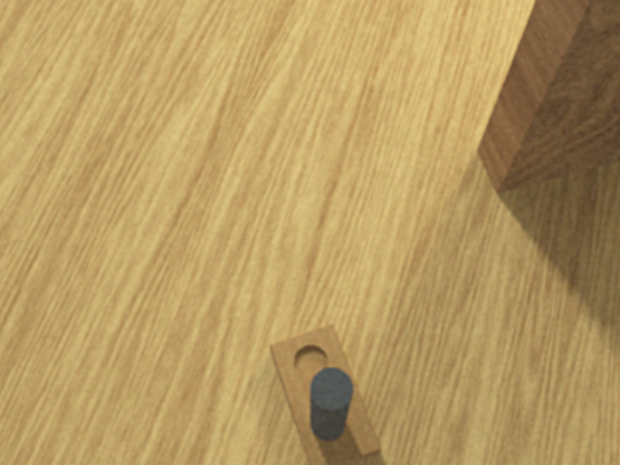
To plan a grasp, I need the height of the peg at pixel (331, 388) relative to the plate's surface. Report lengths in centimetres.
6.4

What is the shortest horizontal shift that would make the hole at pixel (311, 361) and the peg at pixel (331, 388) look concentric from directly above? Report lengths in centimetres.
3.0

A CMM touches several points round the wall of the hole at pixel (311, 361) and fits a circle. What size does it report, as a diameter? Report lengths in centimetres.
1.6

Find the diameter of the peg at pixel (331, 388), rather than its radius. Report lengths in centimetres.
1.6

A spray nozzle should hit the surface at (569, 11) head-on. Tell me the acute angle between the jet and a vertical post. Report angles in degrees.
90

